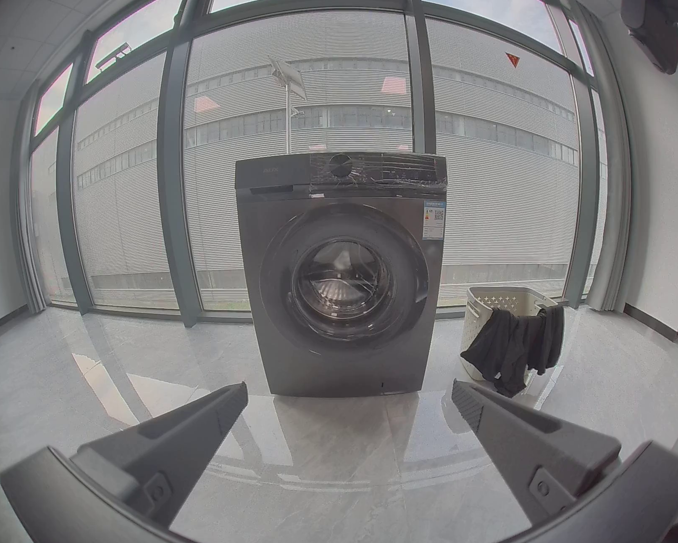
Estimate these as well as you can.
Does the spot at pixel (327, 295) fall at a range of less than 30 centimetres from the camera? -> No
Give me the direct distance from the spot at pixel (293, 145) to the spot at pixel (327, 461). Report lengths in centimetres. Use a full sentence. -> The real-world distance between the spot at pixel (293, 145) and the spot at pixel (327, 461) is approximately 138.4 centimetres.
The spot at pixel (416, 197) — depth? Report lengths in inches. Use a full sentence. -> The depth of the spot at pixel (416, 197) is 21.4 inches.
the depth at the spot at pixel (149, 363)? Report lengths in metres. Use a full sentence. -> The spot at pixel (149, 363) lies at roughly 0.876 metres from the camera.
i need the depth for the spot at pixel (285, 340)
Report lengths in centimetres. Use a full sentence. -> The camera is separated from the spot at pixel (285, 340) by 66.8 centimetres.
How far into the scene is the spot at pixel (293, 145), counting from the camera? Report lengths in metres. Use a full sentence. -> Along the camera's viewing axis, the spot at pixel (293, 145) is 1.086 metres out.
